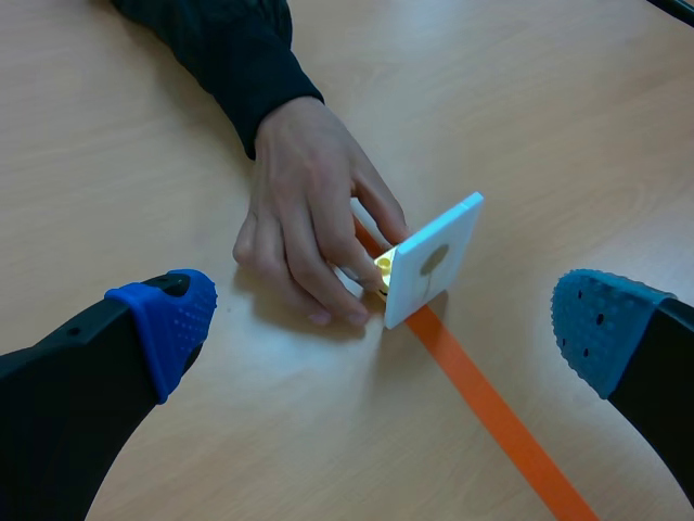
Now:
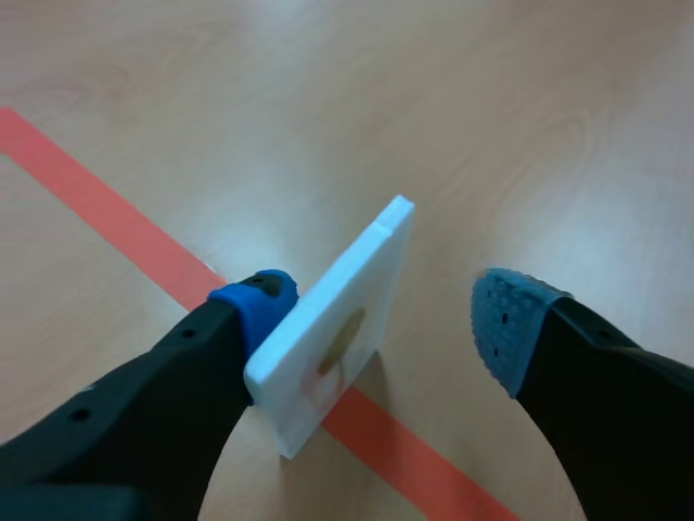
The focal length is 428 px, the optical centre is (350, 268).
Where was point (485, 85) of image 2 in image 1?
[568, 146]
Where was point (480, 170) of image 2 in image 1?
[545, 205]
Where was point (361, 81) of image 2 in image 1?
[478, 125]
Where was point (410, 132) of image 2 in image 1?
[503, 168]
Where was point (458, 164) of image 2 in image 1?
[530, 197]
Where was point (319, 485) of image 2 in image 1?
[398, 349]
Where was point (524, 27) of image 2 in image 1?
[614, 108]
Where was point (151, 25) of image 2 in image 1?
[346, 55]
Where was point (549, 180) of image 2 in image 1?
[592, 223]
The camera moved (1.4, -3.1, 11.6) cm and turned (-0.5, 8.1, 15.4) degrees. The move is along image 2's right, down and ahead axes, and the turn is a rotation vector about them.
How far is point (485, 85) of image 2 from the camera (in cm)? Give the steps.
Same point in image 1: (568, 146)
Lens distortion: small
Without the rotation = (568, 146) rotated by (0.5, -8.1, -15.4) degrees = (460, 105)
Disparity in x = 460 − 485 = -25 px
Pixels from centre = 460 − 350 = 110 px
Depth = (focal length × move right − pixels from centre × move ahead) / disparity = (428 × 1.4 − 110 × 11.6) / (-25) = (599.2 − 1276) / (-25) = -676.8 / (-25) = 27.1 cm
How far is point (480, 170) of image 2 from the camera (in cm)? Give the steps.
Same point in image 1: (545, 205)
Lens distortion: small
Without the rotation = (545, 205) rotated by (0.5, -8.1, -15.4) degrees = (454, 165)
Disparity in x = 454 − 480 = -26 px
Pixels from centre = 454 − 350 = 104 px
Depth = (focal length × move right − pixels from centre × move ahead) / disparity = (428 × 1.4 − 104 × 11.6) / (-26) = (599.2 − 1206.4) / (-26) = -607.2 / (-26) = 23.4 cm
